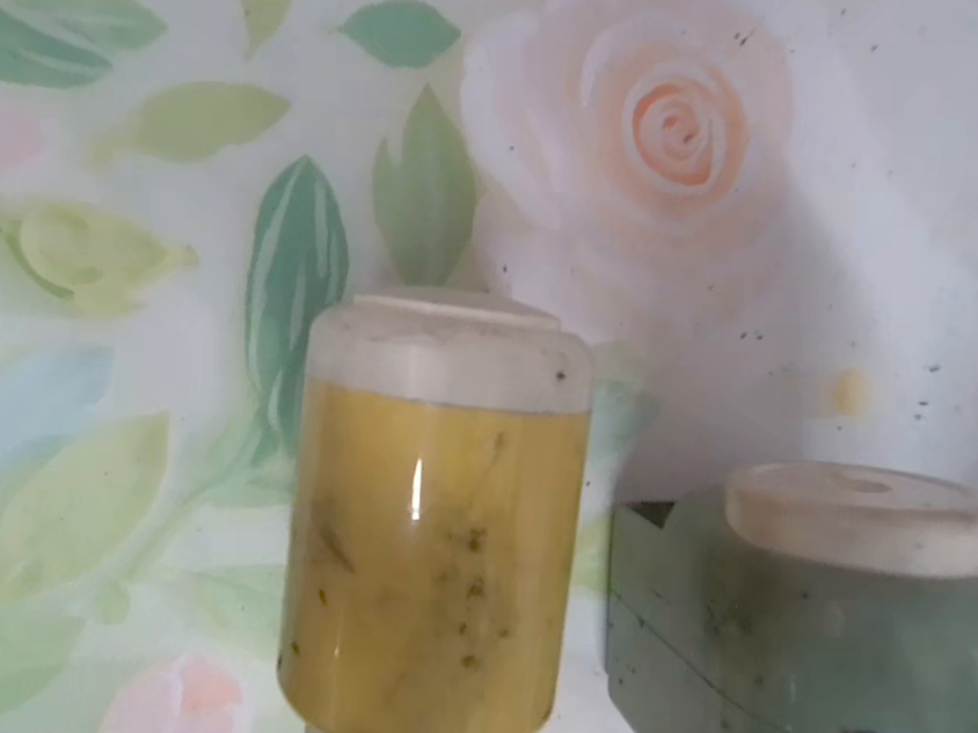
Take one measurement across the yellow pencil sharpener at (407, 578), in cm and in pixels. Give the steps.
Actual size ≈ 4.5 cm
Endpoints: (288, 567), (568, 595)
Size in the image = √((568 - 288)² + (595 - 567)²) = 281 px
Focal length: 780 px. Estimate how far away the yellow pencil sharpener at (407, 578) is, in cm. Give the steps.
Depth = focal length · actual size / size in the image = 780 · 4.5 / 281 = 12.5 cm
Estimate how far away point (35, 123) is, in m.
0.181
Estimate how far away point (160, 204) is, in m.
0.186
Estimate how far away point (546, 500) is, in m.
0.119
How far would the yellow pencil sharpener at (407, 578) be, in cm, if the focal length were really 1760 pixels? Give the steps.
Depth = focal length · actual size / size in the image = 1760 · 4.5 / 281 = 28.2 cm
